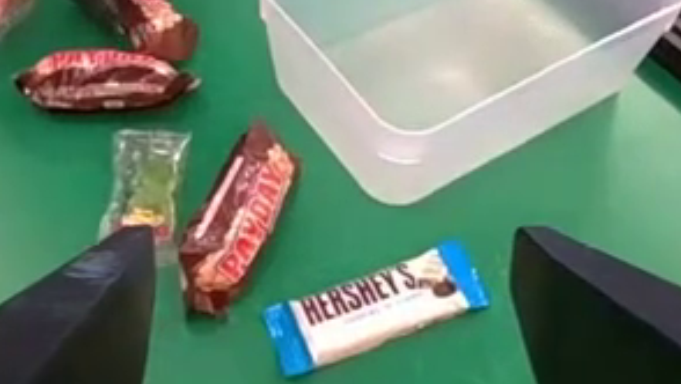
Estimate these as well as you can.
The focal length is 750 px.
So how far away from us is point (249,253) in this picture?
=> 0.322 metres
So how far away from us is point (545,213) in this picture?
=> 0.367 metres
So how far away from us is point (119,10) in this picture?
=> 0.403 metres
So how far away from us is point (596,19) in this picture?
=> 0.422 metres
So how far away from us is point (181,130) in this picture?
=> 0.380 metres
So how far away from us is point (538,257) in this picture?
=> 0.103 metres
